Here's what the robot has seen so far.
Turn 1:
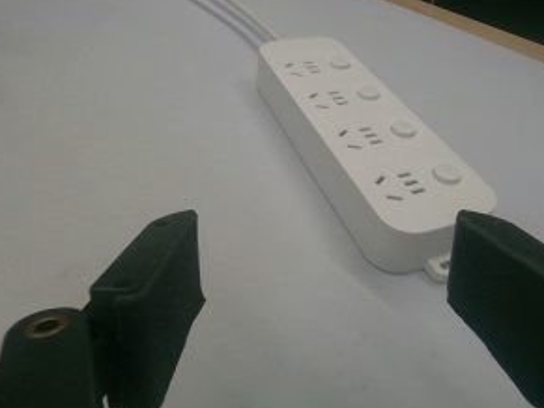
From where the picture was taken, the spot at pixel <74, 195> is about 22.9 centimeters away.
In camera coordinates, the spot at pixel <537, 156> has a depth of 27.4 centimeters.
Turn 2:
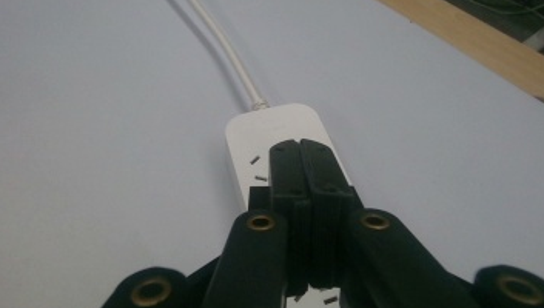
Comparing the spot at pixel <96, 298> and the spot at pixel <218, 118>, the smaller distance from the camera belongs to the spot at pixel <96, 298>.
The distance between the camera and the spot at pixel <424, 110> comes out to 27.5 centimeters.
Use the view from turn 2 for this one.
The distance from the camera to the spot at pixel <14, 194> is 21.9 centimeters.
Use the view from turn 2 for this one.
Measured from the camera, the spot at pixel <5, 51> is 28.8 centimeters away.
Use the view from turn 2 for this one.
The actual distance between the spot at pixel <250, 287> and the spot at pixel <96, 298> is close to 17.7 centimeters.
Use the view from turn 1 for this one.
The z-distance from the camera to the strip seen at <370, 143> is 22.4 centimeters.
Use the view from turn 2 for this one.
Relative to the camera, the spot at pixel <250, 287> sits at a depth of 5.5 centimeters.
